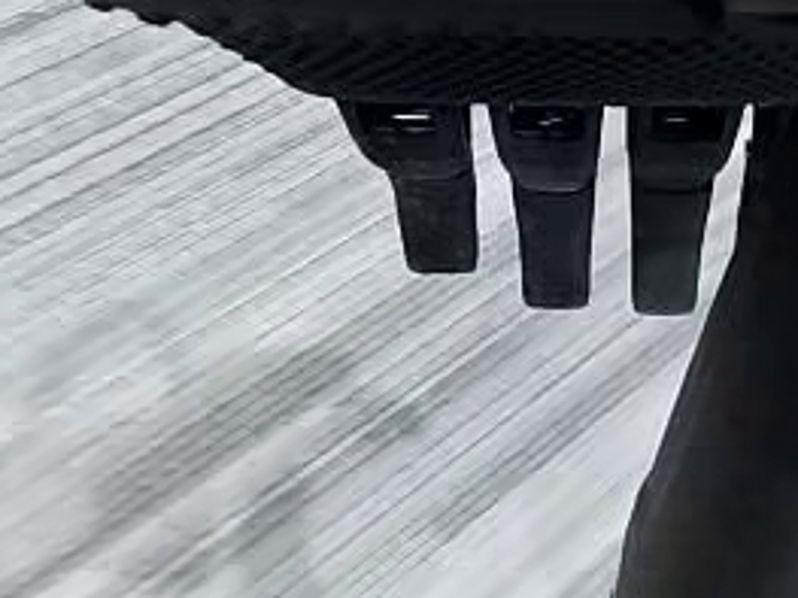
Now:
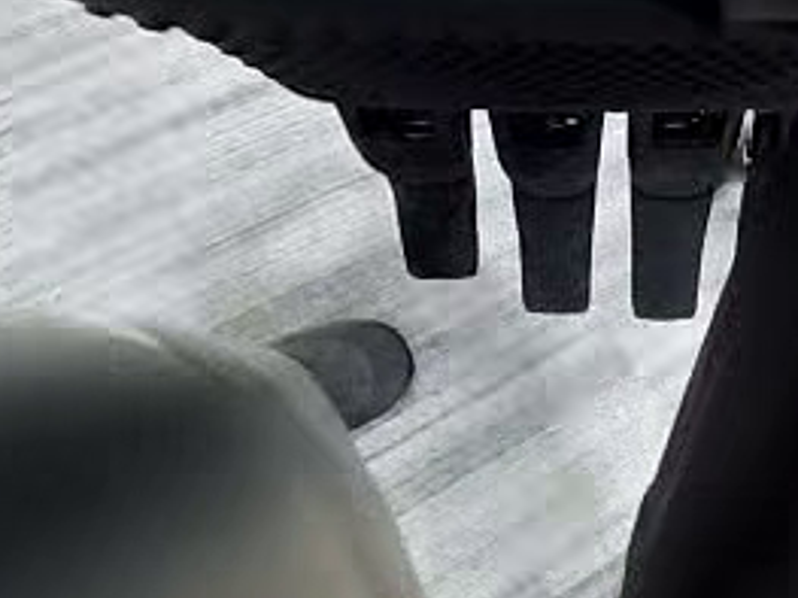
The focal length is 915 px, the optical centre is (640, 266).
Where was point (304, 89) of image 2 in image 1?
on the gripper
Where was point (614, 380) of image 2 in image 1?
hidden
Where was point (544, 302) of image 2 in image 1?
on the gripper
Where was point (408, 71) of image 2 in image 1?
on the gripper
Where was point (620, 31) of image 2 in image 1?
on the gripper
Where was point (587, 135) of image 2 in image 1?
on the gripper
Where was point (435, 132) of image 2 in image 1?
on the gripper
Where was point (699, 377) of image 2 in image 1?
on the gripper
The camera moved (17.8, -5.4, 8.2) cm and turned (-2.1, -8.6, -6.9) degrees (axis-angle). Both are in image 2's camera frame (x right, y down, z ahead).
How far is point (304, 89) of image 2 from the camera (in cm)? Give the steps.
Match in image 1: it moves with the camera, so can't triangulate
Depth by eye ≈ 8.5 cm
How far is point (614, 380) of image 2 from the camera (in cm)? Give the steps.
Match in image 1: hidden, so can't triangulate
Depth by eye ≈ 59.3 cm
